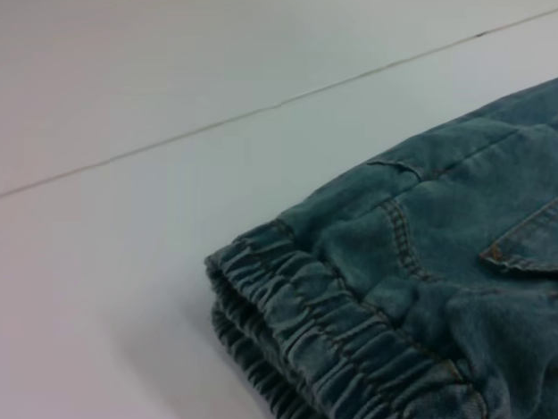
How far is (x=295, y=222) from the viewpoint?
0.853 feet

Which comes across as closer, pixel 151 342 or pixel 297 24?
pixel 151 342

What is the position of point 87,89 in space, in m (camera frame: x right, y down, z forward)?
(-0.153, -0.096, 0.437)

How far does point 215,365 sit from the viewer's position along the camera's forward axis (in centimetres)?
24.6

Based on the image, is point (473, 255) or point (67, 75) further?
point (67, 75)

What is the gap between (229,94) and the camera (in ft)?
1.42

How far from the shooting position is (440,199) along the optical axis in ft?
0.95

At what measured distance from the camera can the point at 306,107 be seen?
41.8 cm

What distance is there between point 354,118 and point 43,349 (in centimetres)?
26.2

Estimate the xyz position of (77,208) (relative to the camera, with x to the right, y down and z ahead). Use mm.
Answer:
(-120, -1, 326)

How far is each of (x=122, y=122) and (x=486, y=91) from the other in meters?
0.28

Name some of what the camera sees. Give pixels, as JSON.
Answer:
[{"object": "gathered waist", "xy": [299, 324]}]

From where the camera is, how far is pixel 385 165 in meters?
0.29

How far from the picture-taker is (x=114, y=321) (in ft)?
0.87

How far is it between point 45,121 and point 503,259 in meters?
0.32

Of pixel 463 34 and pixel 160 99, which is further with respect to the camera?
pixel 463 34

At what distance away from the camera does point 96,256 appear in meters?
0.30

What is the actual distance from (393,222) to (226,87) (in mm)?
225
